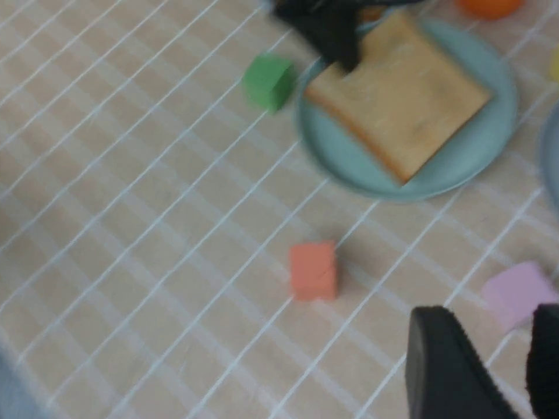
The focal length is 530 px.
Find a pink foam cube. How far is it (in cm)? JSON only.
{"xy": [519, 290], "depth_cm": 37.3}
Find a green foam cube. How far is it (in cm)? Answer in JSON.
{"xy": [270, 73], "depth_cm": 49.4}
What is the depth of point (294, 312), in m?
0.430
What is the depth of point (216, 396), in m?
0.413
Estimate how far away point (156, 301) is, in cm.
45.6
